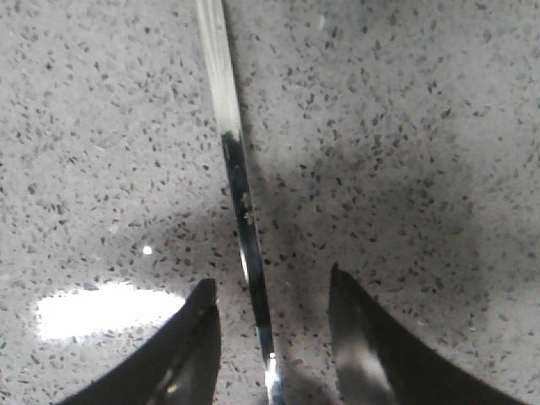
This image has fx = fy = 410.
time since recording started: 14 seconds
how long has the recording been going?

it's been going for 14 seconds.

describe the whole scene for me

a slim, shiny metal piece runs down a grey speckled surface, looking pale at the top and dark further down. two dark, blurry gripper fingers come in from the bottom edge, one on each side of it. there's a bright white reflection on the surface at the lower left.

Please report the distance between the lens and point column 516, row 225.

~143 millimeters.

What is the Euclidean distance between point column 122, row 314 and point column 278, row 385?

~60 millimeters.

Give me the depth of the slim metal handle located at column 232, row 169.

~141 millimeters.

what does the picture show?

it shows a thin, shiny metal object lying on a speckled grey surface, with two dark gripper fingers near its lower end.

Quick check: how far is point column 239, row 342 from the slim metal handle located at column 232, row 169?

~61 millimeters.

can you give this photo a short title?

shiny metal strip on speckled surface

